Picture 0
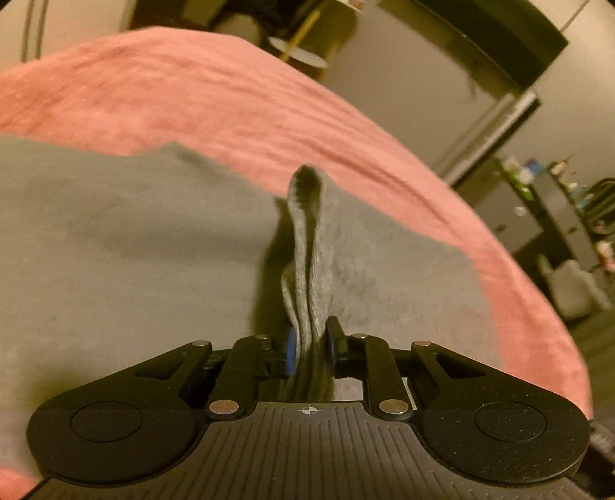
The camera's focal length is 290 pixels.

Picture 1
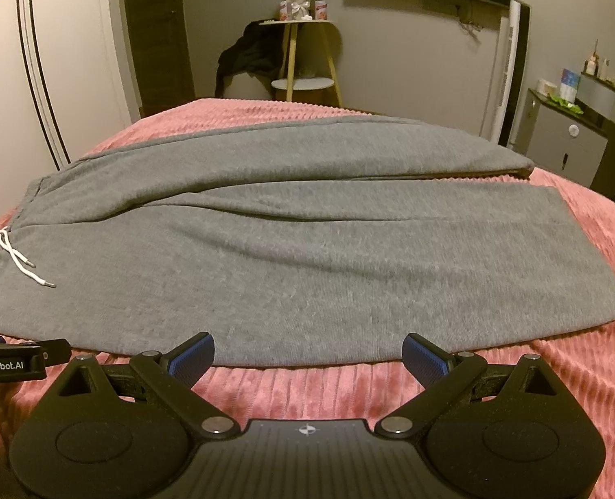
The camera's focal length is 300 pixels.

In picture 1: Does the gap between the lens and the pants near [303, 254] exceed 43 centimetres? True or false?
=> false
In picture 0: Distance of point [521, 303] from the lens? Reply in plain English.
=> 49.1 centimetres.
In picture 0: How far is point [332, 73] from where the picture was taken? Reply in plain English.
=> 165.9 centimetres from the camera.
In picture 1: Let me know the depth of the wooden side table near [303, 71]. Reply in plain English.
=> I'd say 183.5 centimetres.
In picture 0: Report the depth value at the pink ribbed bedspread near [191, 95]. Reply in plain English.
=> Approximately 28.6 centimetres.
